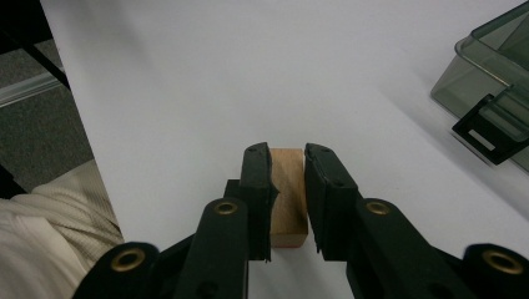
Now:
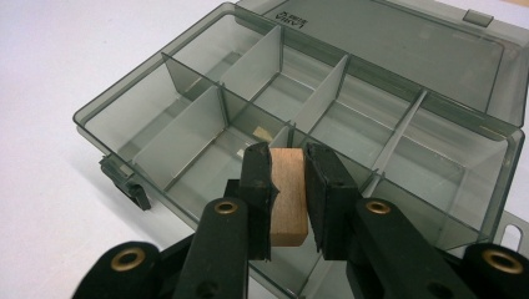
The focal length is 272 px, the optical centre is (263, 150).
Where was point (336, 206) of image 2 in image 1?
on the gripper
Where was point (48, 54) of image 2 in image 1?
out of view
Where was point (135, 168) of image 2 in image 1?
out of view
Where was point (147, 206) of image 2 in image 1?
[501, 160]
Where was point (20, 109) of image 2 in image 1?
[313, 27]
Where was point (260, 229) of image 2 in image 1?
on the gripper
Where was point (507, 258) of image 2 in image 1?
on the gripper
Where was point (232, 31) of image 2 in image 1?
out of view
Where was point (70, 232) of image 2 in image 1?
[396, 160]
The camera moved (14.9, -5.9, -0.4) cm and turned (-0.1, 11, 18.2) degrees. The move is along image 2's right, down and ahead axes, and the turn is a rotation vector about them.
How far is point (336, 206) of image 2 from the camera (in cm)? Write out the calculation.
Same point in image 1: it moves with the camera, so can't triangulate
Estimated depth ≈ 7.5 cm
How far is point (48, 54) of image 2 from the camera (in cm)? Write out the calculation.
Same point in image 1: out of view, so can't triangulate
Estimated depth ≈ 22.9 cm
